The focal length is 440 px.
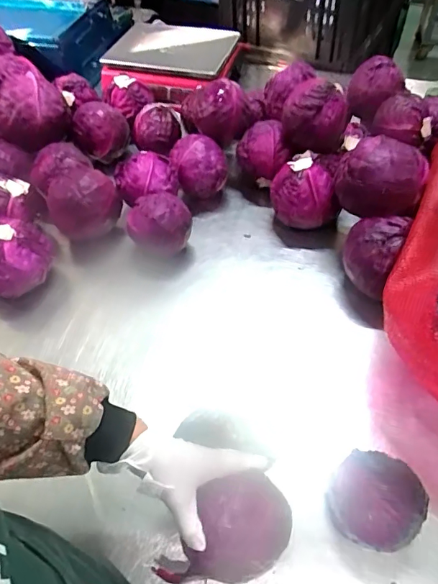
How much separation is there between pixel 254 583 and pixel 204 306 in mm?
430

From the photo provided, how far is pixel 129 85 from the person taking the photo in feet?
3.529

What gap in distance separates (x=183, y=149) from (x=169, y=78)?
336 mm

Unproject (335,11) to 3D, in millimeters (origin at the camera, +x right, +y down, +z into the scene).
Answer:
(301, -717, 1178)

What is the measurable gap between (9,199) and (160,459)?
60.1 cm

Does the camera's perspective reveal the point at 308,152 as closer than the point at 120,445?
No

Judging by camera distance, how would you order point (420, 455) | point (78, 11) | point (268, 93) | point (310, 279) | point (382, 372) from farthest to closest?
1. point (78, 11)
2. point (268, 93)
3. point (310, 279)
4. point (382, 372)
5. point (420, 455)

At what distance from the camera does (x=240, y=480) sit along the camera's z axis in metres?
0.467

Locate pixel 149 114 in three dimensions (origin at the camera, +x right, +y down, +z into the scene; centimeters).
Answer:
(-14.8, -38.3, 100.9)

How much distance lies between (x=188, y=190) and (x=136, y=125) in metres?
0.246

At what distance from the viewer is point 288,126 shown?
82.5 cm

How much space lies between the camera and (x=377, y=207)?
73.8cm

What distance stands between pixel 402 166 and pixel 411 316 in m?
0.278

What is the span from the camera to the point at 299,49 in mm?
1354

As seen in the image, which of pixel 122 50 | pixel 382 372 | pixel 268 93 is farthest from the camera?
pixel 122 50

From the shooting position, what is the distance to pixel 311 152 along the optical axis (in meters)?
0.815

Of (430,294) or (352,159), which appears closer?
(430,294)

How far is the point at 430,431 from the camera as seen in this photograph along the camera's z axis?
59.8 cm

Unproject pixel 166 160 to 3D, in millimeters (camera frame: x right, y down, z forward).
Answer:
(-102, -257, 905)

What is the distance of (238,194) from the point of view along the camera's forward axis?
0.957 meters

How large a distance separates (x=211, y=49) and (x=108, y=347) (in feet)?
2.981

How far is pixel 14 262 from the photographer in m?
0.742
